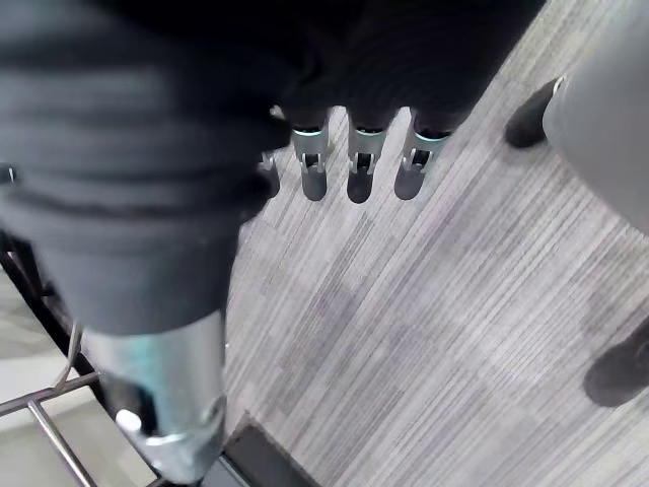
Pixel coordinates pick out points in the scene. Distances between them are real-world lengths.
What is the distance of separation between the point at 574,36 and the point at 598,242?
31.3cm

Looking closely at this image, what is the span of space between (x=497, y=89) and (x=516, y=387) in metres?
0.500

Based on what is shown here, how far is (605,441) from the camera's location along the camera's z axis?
47.8 cm

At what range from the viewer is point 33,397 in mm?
868

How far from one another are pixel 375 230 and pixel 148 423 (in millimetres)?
564

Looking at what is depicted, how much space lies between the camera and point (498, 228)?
52.3 cm

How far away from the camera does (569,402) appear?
0.498 meters

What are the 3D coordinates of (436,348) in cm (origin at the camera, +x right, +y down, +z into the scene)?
(22.6, 17.6, 58.1)

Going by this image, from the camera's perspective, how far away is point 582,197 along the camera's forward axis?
47.0cm

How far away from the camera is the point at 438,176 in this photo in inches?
21.83

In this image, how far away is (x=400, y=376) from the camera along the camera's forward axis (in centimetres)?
61.6

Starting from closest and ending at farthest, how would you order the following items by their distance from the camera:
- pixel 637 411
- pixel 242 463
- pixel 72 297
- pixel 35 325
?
pixel 72 297
pixel 637 411
pixel 242 463
pixel 35 325

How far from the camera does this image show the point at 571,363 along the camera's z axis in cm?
49.3

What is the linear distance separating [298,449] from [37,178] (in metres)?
0.832

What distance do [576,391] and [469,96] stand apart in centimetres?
61.9

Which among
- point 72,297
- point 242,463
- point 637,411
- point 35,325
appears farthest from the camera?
point 35,325

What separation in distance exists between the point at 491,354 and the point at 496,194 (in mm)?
279

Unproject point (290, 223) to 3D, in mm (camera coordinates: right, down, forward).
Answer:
(-59, -72, 697)

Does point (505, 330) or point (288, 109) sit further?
point (505, 330)

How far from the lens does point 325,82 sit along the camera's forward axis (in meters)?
0.068

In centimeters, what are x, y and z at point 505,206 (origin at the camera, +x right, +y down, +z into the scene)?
(31.7, -8.2, 51.6)

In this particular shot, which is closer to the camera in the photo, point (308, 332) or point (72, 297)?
point (72, 297)
